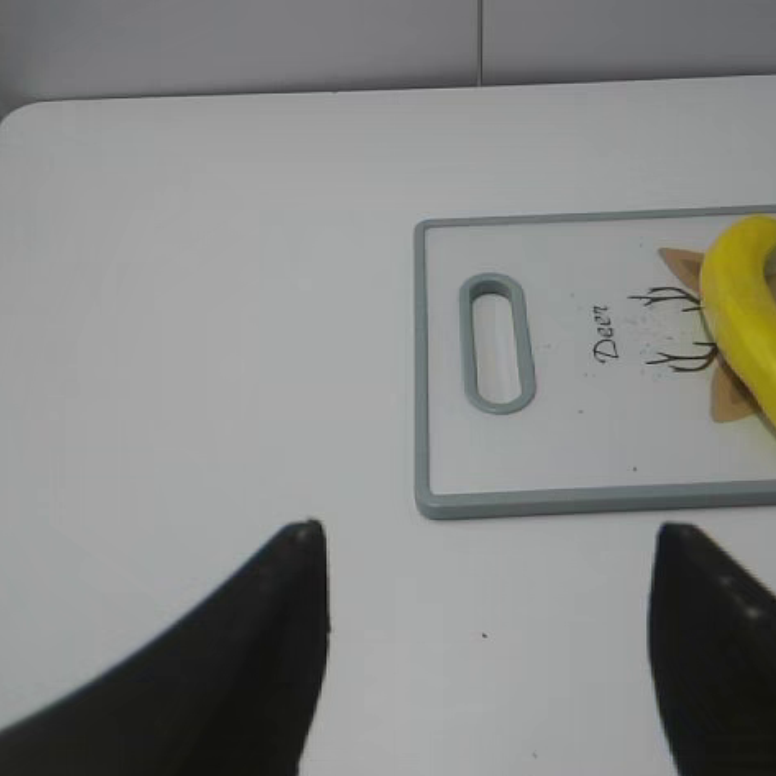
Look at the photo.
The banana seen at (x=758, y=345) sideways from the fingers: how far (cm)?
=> Should be 14.5 centimetres to the right.
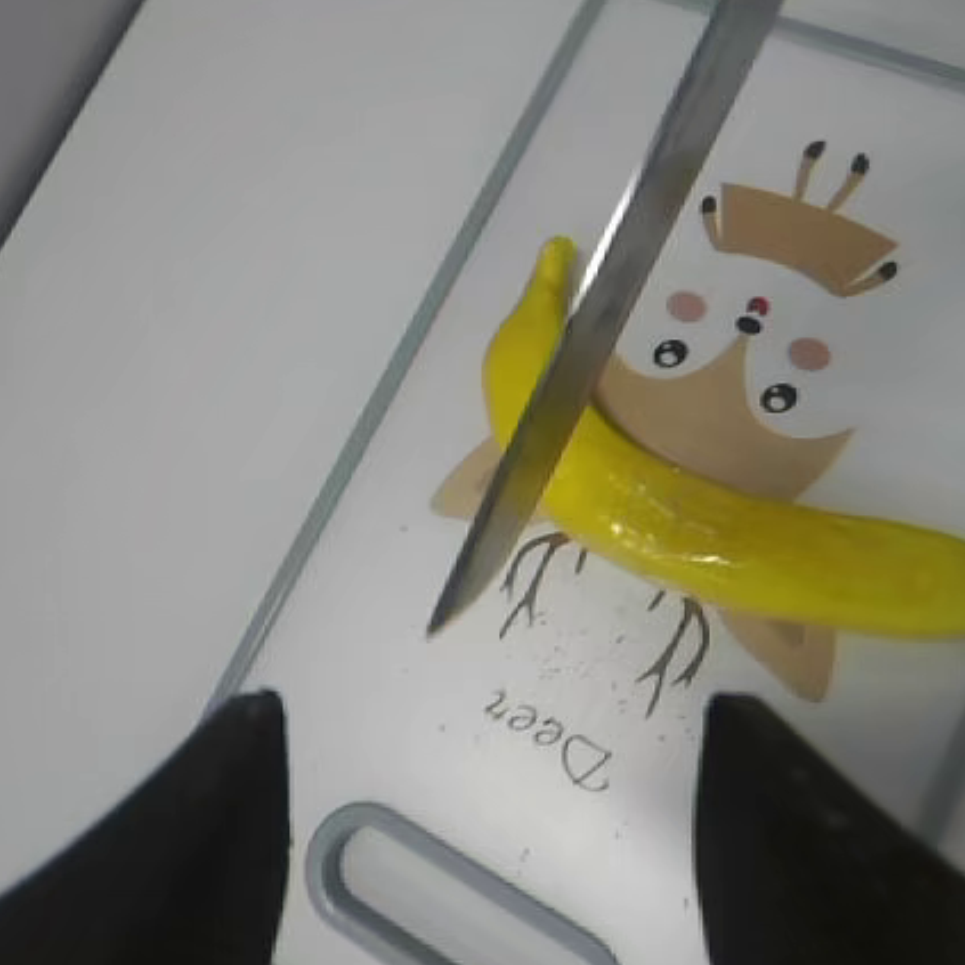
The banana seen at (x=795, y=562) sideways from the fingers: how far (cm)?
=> Should be 8.9 centimetres to the right.
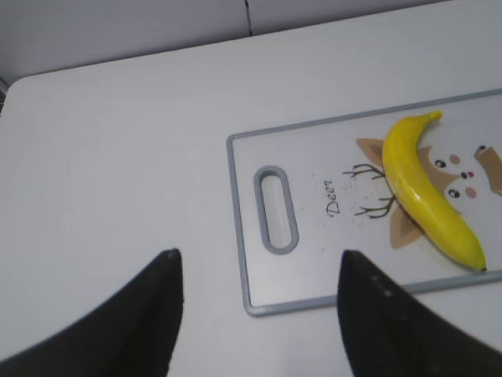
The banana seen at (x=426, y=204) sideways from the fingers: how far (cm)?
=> Should be 16.7 centimetres to the right.
